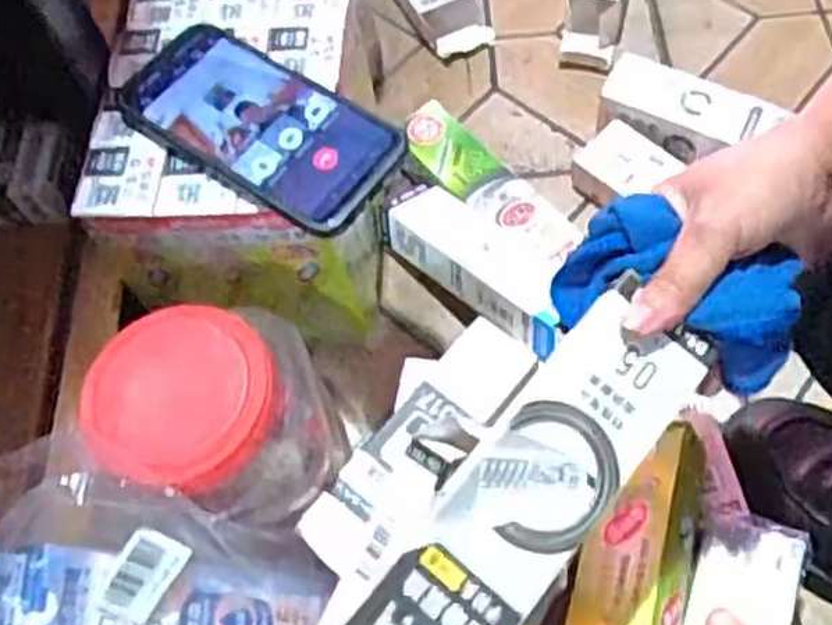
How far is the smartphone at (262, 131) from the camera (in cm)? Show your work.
Edge pixels: (144, 64), (376, 194)
Physical size across the line of sight ≈ 15.1 cm
Size in the image = √((376 - 144)² + (194 - 64)²) = 266 px
Focal length ≈ 940 px
Depth = focal length × physical size / size in the image = 940 × 15.1 / 266 = 53.4 cm
